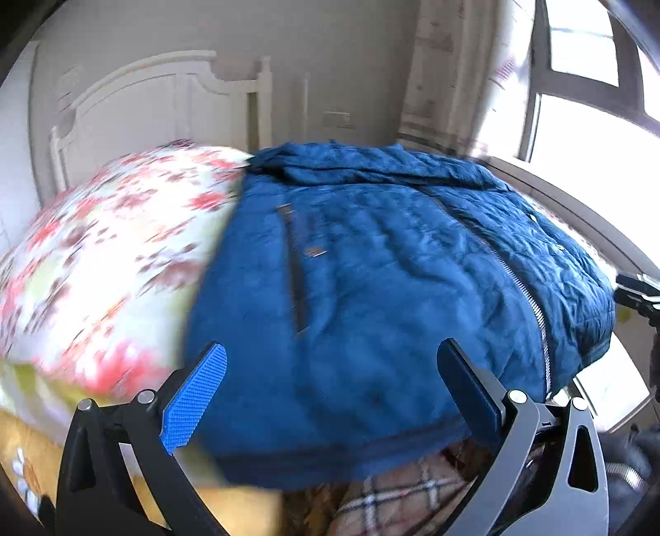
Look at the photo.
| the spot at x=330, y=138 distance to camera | 122 centimeters |
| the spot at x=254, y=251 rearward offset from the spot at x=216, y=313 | 6 centimeters |
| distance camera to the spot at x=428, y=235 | 23 centimeters |
